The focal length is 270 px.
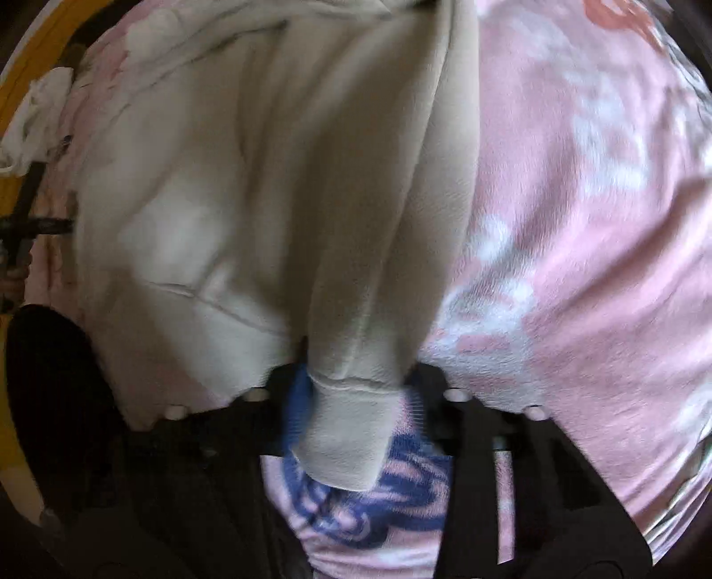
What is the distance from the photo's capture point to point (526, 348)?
0.385ft

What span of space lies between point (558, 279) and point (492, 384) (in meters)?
0.063

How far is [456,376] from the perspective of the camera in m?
0.127

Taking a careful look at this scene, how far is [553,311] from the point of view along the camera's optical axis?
0.114m

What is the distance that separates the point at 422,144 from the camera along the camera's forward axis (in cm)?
8.9

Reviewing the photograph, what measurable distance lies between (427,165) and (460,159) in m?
0.013

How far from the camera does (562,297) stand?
112 mm

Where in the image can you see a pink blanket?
(591,276)

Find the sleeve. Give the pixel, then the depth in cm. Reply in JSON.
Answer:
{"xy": [369, 276], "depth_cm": 9.5}

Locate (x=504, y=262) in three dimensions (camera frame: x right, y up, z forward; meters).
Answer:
(0.070, 0.008, 0.115)

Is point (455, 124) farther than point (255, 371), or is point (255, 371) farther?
point (255, 371)

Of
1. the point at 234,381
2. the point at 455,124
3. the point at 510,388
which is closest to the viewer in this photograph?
the point at 455,124

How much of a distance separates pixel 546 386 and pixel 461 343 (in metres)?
0.057

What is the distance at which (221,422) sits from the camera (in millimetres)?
62

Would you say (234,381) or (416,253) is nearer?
(416,253)

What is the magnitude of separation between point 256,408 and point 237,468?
0.023m

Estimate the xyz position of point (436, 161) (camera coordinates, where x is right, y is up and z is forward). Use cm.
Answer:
(2.9, 4.2, 8.9)

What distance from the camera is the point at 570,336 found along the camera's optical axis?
10.9cm

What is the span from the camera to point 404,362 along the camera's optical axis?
0.097 m
